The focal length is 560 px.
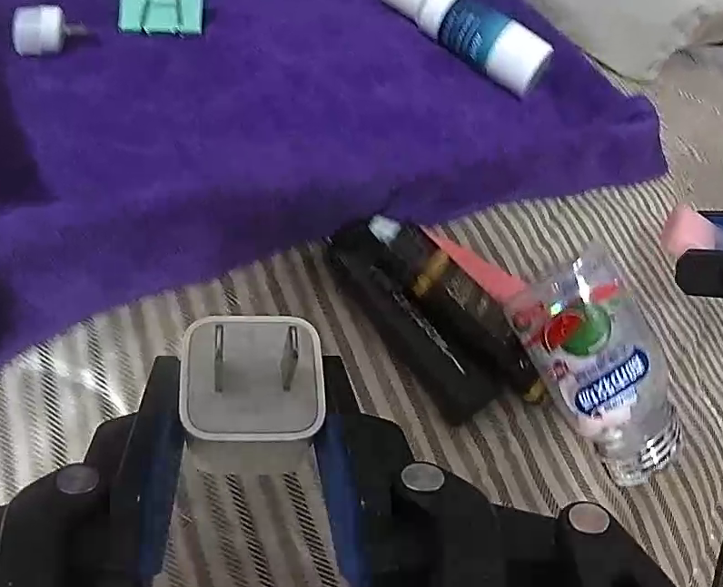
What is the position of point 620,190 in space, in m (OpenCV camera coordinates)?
(0.147, -0.052, 0.285)

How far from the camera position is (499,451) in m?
0.179

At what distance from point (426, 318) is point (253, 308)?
58 mm

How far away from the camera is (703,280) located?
7.80 inches

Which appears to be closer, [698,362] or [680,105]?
[698,362]

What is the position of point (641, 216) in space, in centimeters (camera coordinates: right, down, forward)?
(15.7, -3.7, 28.0)

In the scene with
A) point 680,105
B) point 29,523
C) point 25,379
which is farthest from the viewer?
point 680,105

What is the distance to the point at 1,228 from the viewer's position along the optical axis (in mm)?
126

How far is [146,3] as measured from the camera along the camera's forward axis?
23.0 centimetres

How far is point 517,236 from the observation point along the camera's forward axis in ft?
0.783

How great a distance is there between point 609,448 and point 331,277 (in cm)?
11.8

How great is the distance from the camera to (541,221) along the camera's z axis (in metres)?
0.250

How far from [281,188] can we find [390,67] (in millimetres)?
145

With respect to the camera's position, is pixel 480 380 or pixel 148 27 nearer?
pixel 480 380

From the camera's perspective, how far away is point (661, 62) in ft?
1.227

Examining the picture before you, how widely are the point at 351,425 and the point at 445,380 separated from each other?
0.089 metres

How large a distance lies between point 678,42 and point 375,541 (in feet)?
1.434

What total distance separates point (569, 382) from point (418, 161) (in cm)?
9.1

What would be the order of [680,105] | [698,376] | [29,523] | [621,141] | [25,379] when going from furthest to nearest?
[680,105], [621,141], [698,376], [25,379], [29,523]

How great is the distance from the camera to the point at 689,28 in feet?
1.119

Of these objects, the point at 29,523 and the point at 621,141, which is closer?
the point at 29,523

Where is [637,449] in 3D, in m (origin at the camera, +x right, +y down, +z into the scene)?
(0.097, 0.055, 0.172)

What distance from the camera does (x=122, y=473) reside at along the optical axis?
76 mm
